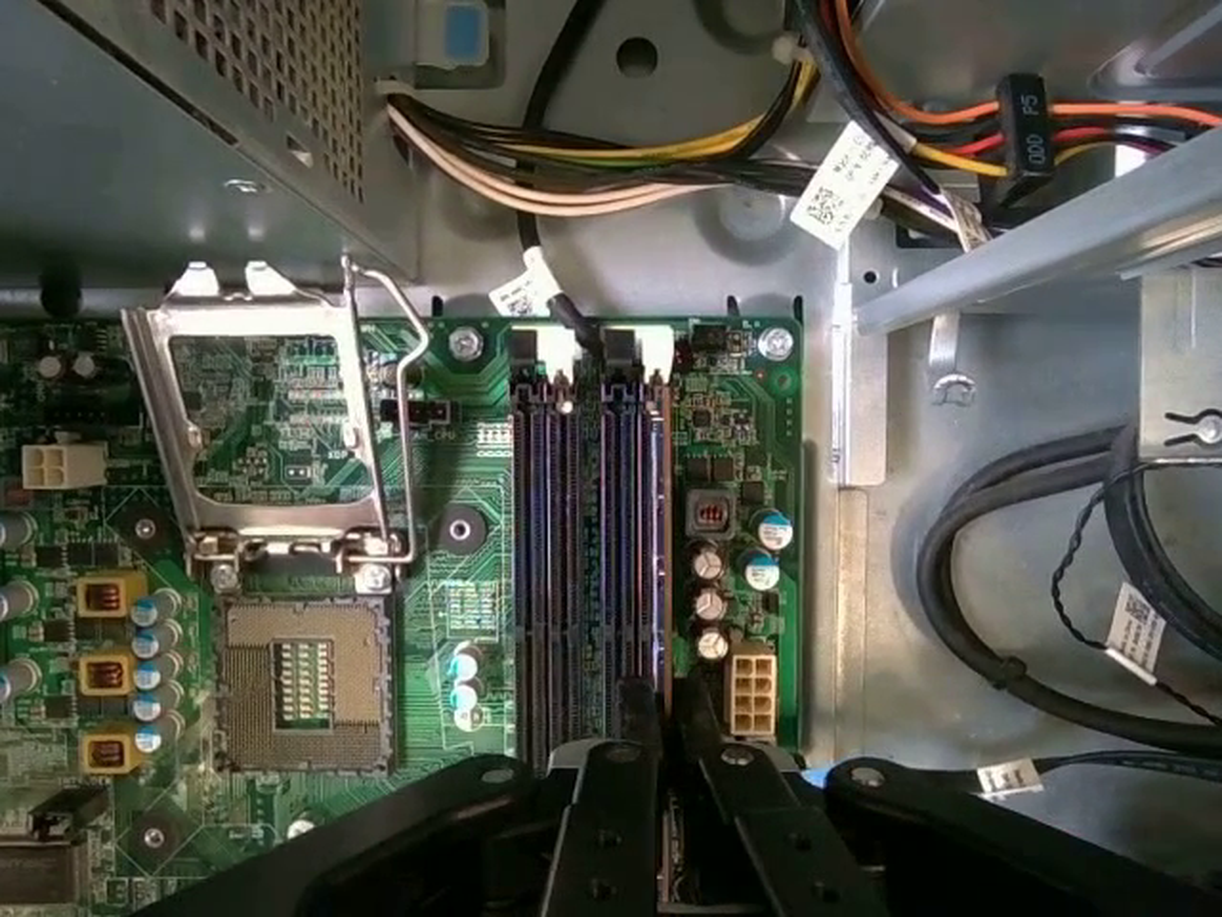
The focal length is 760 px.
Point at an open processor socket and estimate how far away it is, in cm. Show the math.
Position in the image: (298, 679)
Endpoints: (222, 685), (390, 685)
Size in the image = 390 - 222 = 168 px
Real size ≈ 4.0 cm
Distance from the camera = focal length * real size / size in the image = 760 * 4.0 / 168 = 18.1 cm
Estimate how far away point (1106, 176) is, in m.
0.179
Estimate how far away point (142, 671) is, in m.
0.171
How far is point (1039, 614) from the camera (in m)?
0.195
